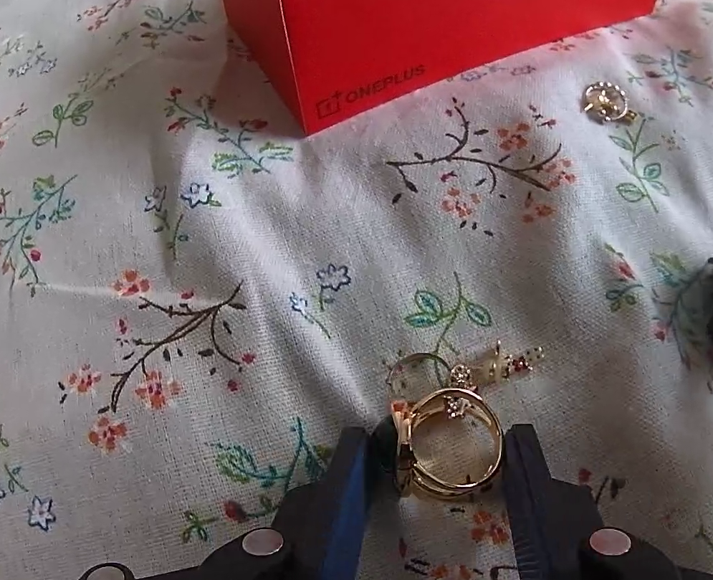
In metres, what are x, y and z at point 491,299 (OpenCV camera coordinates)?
(0.036, 0.002, 0.136)

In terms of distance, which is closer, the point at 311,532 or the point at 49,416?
the point at 311,532

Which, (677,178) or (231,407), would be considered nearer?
(231,407)

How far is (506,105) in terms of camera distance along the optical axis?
0.164 meters

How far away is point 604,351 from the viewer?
0.123m

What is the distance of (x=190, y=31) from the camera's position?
0.202 metres

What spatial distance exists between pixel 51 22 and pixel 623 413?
12.33 inches

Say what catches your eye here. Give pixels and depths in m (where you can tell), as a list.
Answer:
- gold ring [454,450]
- floral bedspread [157,246]: 0.149 m

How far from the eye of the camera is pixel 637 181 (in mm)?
148

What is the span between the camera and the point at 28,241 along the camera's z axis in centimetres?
15.6

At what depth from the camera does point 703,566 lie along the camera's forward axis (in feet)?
0.294

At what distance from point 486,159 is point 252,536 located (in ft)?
0.410

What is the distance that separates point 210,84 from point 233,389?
4.55 inches

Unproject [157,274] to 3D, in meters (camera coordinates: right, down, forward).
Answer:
(-0.058, -0.005, 0.145)

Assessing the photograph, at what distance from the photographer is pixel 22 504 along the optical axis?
115 mm

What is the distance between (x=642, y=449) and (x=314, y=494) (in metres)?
0.079

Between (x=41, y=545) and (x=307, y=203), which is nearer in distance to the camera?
(x=41, y=545)

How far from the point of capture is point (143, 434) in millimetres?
123
